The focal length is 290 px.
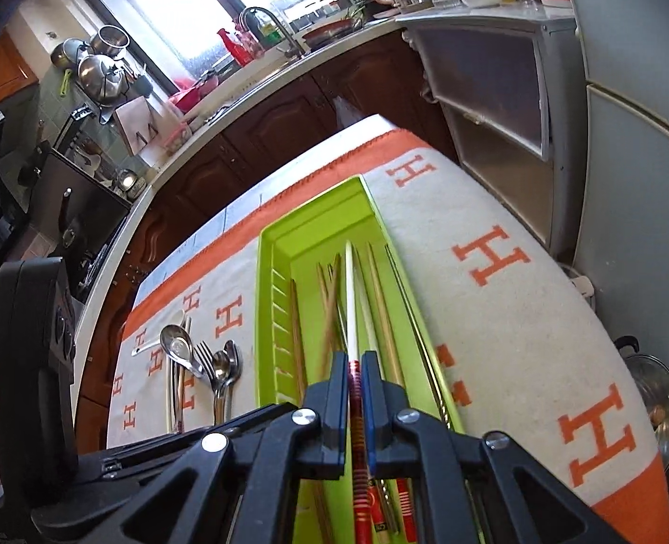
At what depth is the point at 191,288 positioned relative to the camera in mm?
413

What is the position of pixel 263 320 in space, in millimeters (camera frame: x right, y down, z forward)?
(-56, 38, 218)

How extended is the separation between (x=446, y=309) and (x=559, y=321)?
0.081 meters

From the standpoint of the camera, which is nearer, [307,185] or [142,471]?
[142,471]

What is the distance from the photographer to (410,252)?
0.774 feet

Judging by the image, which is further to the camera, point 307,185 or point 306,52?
point 306,52

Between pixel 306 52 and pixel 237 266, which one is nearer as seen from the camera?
pixel 237 266

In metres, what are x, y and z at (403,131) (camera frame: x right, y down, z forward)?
(0.095, -0.200, 0.367)

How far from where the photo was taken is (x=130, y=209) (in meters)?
0.890

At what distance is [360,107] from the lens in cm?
90.5

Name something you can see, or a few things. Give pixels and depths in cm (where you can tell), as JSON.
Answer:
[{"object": "tray", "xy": [267, 251], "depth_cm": 27.8}, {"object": "red handle", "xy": [350, 299]}, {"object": "pot lid", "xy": [655, 407]}]

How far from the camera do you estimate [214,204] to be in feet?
3.443

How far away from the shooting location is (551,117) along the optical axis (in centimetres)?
38.5

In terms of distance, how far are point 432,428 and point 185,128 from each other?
1.453m

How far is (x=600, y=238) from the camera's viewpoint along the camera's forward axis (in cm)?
42.6

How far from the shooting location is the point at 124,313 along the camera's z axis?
0.622 metres

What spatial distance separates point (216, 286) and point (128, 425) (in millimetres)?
278

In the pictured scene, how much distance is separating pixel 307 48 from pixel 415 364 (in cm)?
141.0
